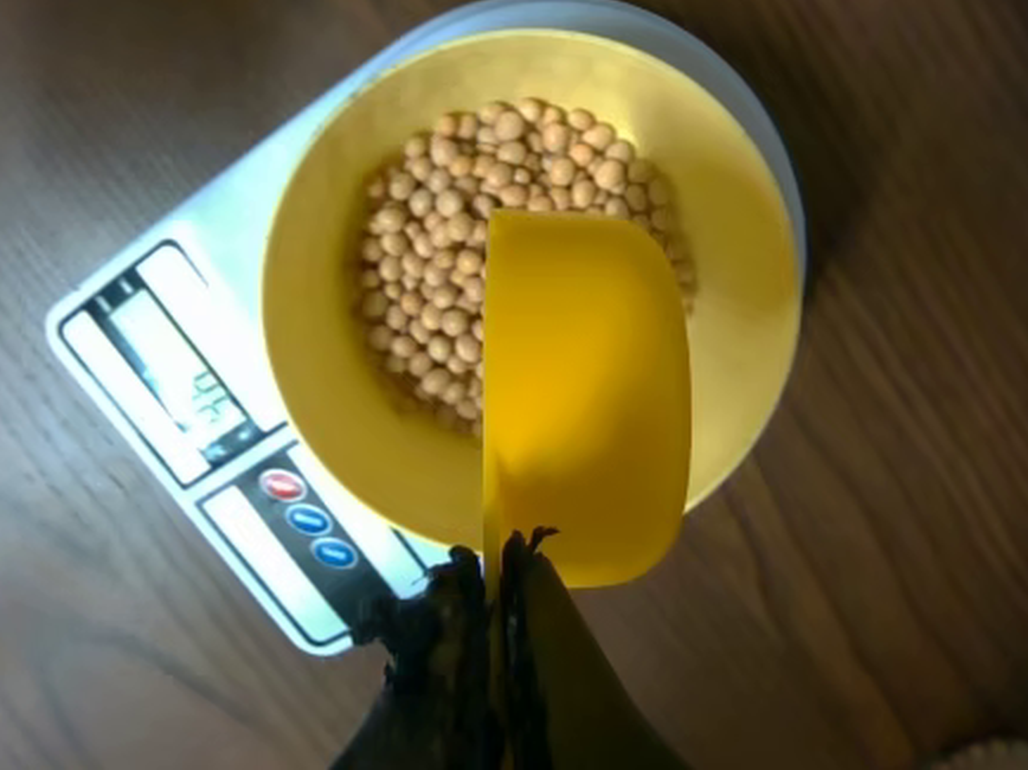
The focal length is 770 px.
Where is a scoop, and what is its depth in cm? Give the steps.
Location: (588, 380)
Edges: (587, 216), (587, 586)
Apparent size = 586 - 216 = 370 px
Real size ≈ 6.1 cm
Distance = focal length · real size / apparent size = 770 · 6.1 / 370 = 12.7 cm
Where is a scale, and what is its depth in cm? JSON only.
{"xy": [157, 342], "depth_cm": 24.2}
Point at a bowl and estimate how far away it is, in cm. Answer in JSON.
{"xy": [399, 460], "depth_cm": 19.8}
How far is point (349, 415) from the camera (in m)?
0.19
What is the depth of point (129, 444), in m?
0.27
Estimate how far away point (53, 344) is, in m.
0.25
